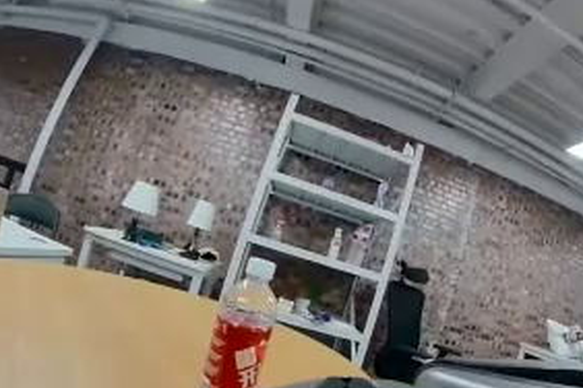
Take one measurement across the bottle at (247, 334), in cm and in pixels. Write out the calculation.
True size ~ 5.5 cm
Edges: (216, 326), (268, 341)
Apparent size = sqrt((268 - 216)**2 + (341 - 326)**2) = 54 px
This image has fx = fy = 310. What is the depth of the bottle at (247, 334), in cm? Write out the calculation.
Distance from the camera = focal length * true size / apparent size = 310 * 5.5 / 54 = 31.6 cm
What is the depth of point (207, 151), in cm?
248.6
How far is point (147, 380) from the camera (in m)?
0.402
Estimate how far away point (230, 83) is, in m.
2.574
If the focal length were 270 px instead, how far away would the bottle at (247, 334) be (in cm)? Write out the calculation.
Distance from the camera = focal length * true size / apparent size = 270 * 5.5 / 54 = 27.5 cm
